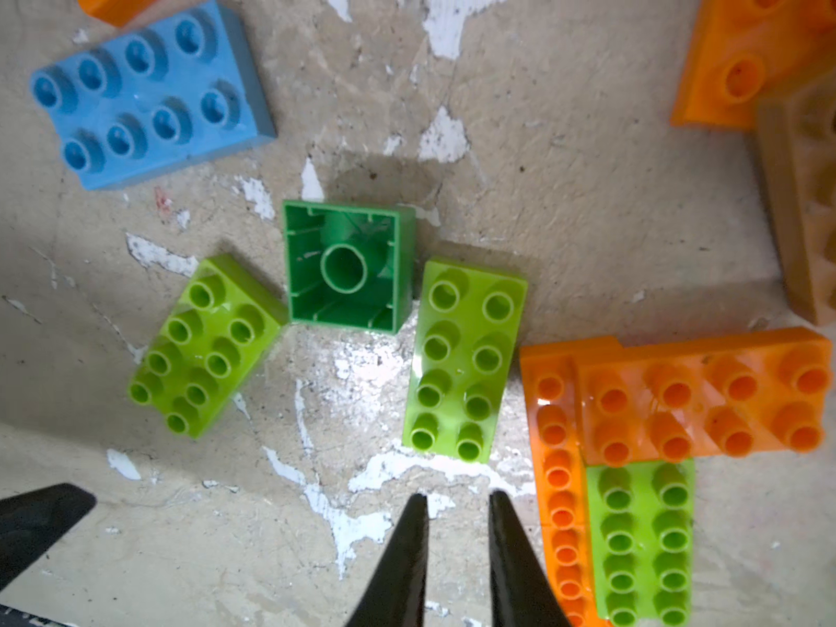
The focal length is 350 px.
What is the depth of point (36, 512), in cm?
10.4
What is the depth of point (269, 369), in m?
0.135
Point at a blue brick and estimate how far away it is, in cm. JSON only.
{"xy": [155, 101], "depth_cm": 10.0}
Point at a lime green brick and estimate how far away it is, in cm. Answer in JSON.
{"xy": [225, 321], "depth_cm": 12.0}
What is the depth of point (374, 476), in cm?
14.5
